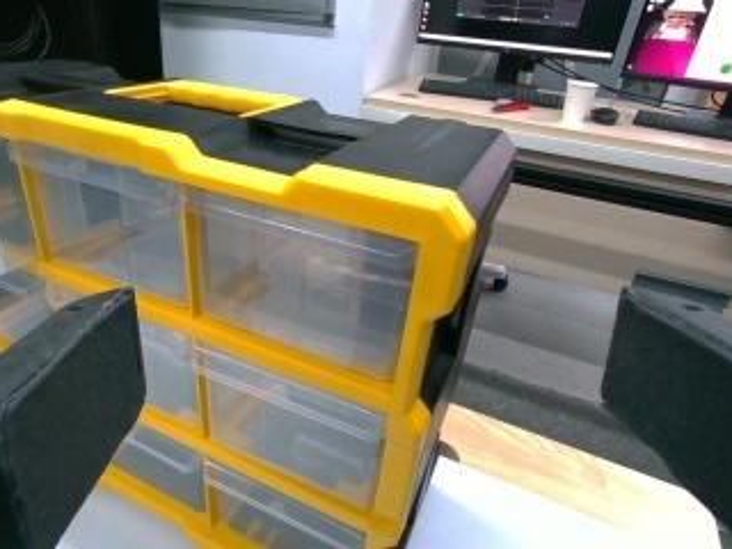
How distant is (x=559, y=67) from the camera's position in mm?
1594

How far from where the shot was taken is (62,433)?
0.07 m

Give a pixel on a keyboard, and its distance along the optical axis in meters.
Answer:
[506,92], 1.505 meters

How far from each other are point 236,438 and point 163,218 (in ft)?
0.47

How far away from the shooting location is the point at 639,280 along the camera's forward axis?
1319 millimetres

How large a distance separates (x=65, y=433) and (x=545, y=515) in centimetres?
45.0

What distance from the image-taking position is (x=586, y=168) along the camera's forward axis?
4.061 feet

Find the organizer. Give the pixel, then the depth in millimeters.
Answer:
(383, 207), 186 millimeters

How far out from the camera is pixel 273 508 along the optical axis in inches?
11.96

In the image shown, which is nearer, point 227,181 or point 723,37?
point 227,181

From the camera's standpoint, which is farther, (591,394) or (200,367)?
(591,394)

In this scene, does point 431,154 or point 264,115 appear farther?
point 264,115

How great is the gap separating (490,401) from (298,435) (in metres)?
1.26

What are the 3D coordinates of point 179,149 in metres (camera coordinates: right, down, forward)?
(-0.084, -0.056, 0.217)

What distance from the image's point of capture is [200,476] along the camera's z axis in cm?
34.8

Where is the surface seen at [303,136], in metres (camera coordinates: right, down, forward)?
(-0.033, -0.072, 0.258)

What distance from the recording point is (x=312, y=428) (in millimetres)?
274

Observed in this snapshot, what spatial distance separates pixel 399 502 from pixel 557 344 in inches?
61.94

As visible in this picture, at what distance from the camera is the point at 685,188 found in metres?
1.17
